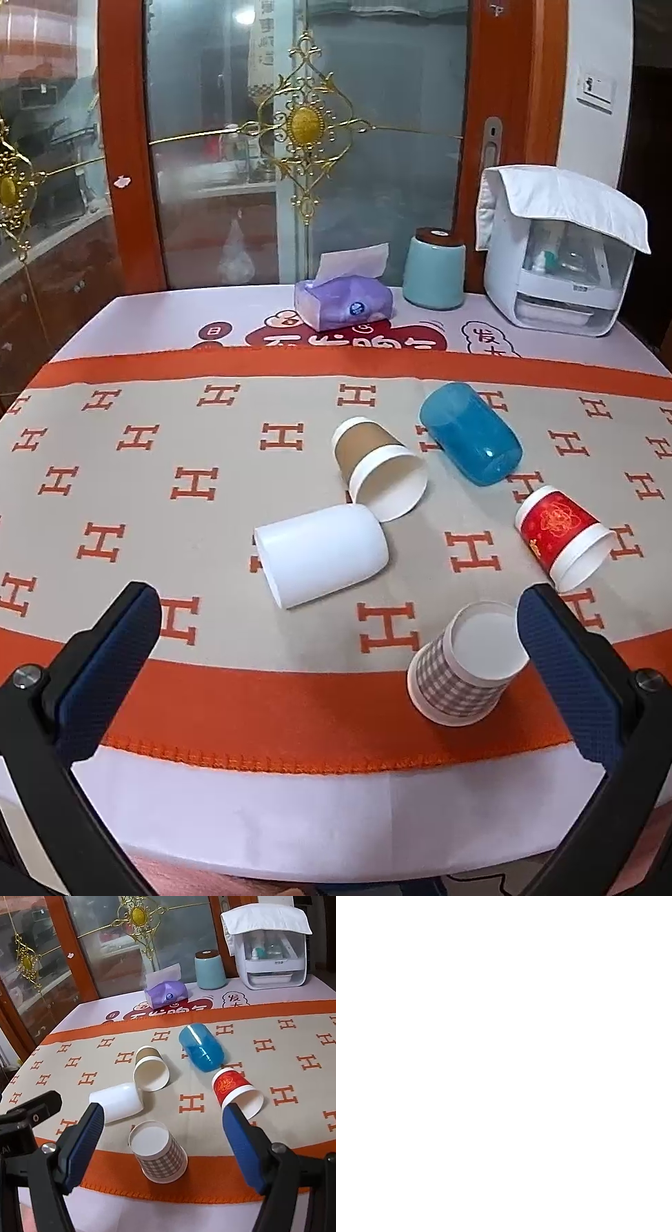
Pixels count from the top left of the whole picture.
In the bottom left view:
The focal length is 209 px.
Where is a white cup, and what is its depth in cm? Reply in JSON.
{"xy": [117, 1098], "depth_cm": 35.7}
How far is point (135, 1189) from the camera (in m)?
0.264
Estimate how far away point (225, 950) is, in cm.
74.8
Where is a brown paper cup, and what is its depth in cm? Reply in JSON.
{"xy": [150, 1068], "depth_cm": 41.0}
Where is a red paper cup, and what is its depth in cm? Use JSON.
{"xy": [236, 1092], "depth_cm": 28.7}
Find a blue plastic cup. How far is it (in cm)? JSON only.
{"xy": [201, 1051], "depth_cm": 41.1}
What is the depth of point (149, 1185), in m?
0.265
